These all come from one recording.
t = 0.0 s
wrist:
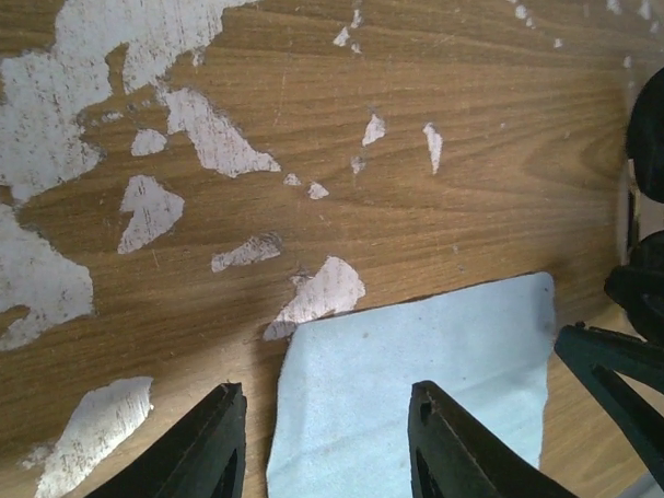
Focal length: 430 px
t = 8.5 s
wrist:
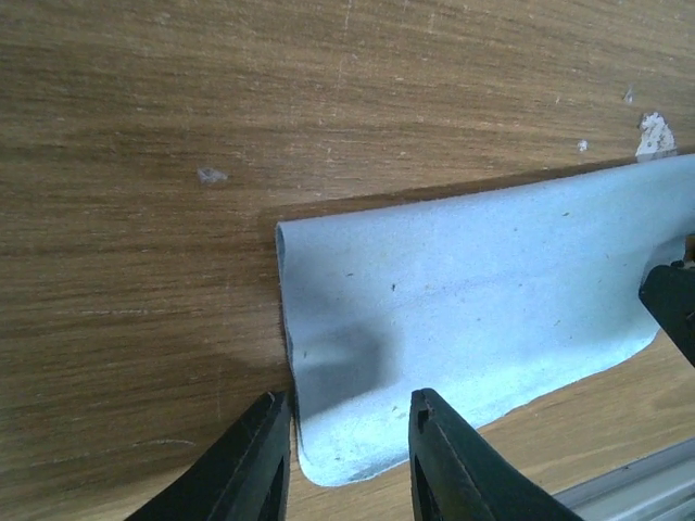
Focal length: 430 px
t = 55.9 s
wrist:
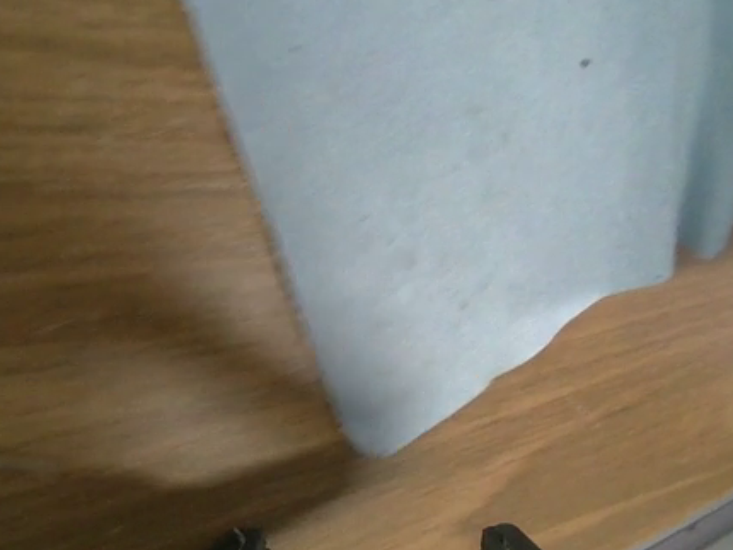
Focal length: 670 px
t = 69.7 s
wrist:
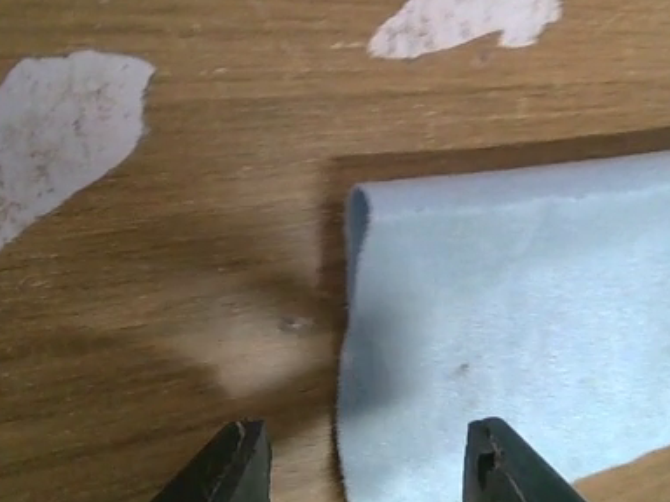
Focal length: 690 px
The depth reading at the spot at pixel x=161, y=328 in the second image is 7.8 centimeters.
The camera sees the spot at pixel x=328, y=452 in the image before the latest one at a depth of 9.7 centimeters.
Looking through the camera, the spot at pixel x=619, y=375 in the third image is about 14.0 centimeters away.
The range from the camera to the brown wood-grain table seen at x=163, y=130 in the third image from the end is 6.7 centimeters.
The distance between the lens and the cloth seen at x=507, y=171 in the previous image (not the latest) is 10.1 centimeters.
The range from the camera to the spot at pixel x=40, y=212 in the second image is 6.4 centimeters.
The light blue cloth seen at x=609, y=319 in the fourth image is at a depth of 12.6 centimeters.
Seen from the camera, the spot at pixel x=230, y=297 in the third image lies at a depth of 8.0 centimeters.
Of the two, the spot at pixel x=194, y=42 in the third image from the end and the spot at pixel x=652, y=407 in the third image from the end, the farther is the spot at pixel x=652, y=407 in the third image from the end.
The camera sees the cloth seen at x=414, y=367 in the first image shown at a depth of 14.8 centimeters.
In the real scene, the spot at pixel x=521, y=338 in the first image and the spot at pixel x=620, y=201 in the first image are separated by 8.6 centimeters, point to point.
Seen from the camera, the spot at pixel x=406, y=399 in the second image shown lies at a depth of 11.0 centimeters.
